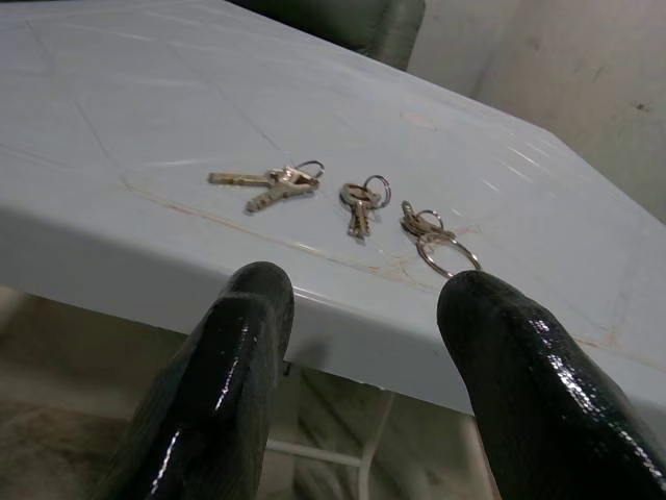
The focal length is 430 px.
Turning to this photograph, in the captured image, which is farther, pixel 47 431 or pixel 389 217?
pixel 47 431

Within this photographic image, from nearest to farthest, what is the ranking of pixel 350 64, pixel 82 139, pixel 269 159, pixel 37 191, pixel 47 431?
pixel 37 191, pixel 82 139, pixel 269 159, pixel 350 64, pixel 47 431

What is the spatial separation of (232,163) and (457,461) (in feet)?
3.40

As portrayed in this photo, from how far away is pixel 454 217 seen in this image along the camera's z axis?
31.4 centimetres

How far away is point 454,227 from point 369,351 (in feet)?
0.46

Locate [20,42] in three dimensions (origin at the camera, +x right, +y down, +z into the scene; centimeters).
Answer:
(-20.6, -13.2, 26.8)

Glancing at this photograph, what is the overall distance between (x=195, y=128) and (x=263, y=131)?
0.06 meters

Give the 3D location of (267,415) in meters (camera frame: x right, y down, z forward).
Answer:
(-0.014, 0.031, 0.079)

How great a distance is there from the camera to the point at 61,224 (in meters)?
0.16

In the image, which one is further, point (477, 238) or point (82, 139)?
point (477, 238)

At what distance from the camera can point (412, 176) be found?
35.0 cm

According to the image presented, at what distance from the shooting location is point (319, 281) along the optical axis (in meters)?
0.19

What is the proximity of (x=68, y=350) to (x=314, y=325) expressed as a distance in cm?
93.7

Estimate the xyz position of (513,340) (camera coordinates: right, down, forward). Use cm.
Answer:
(2.9, 1.6, 7.1)

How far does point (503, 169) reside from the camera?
19.82 inches

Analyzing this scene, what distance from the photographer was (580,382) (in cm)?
6.1

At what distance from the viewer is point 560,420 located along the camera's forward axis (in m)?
0.06

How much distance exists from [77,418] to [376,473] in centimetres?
63.3

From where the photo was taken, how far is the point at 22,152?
18.0 centimetres

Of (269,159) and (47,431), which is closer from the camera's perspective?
(269,159)

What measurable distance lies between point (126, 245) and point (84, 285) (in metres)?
0.03

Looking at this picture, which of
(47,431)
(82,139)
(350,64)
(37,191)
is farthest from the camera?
(47,431)

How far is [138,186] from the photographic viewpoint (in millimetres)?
194
